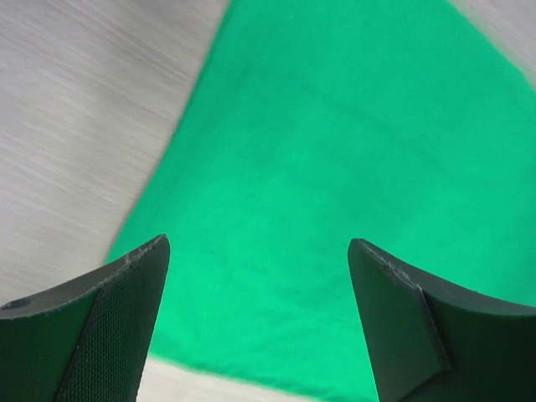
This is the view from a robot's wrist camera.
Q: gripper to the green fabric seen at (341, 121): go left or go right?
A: right
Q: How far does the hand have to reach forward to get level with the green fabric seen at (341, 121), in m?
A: 0.185
